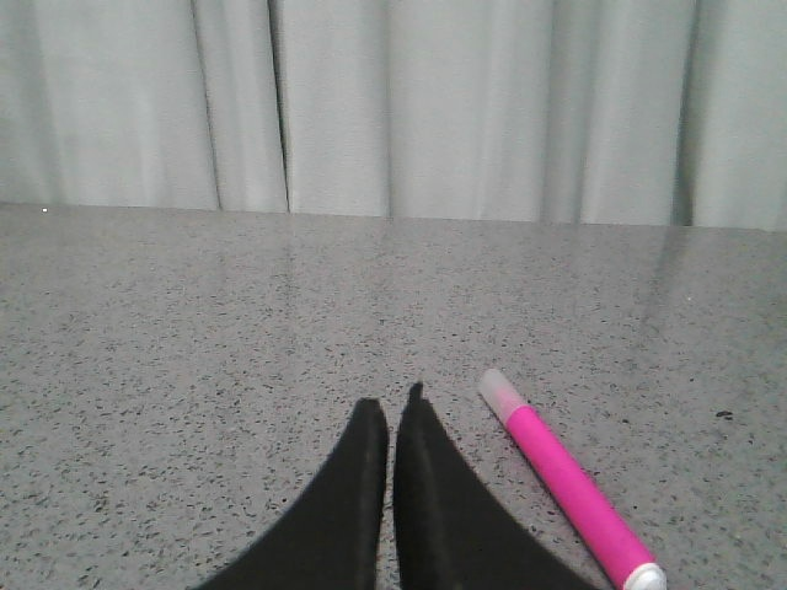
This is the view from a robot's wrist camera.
(1) In the image from the wrist camera, what shift lines the gripper up on the pink pen, in centimeters? Reply in plain English.
Solution: Along its own axes, the gripper should go toward the pink pen by 7.0 centimetres to the right and 9.1 centimetres down.
(2) How far ahead along the tool axis is the pink pen from the TCP, in centimeters? Reply in plain English.
Solution: The axial distance from the jaws to the pink pen is 9.7 centimetres.
